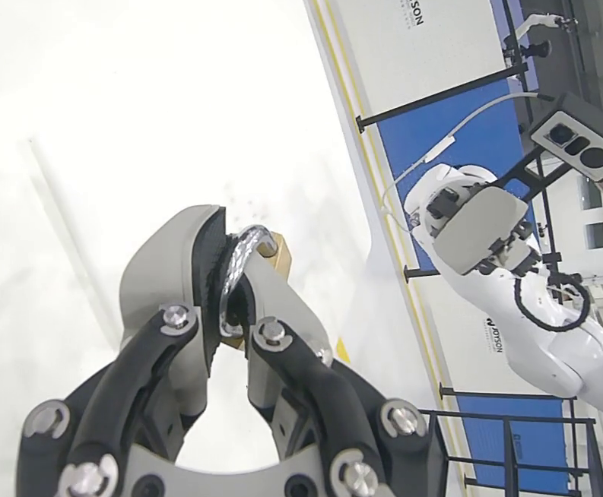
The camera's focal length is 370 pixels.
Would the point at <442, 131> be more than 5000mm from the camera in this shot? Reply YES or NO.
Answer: NO
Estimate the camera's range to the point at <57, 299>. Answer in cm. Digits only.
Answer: 17.5
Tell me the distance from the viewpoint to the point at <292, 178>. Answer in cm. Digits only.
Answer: 45.0
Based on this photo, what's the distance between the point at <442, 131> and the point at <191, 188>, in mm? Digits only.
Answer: 3185
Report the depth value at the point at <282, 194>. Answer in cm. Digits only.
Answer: 42.2
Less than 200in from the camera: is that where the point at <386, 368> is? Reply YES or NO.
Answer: YES
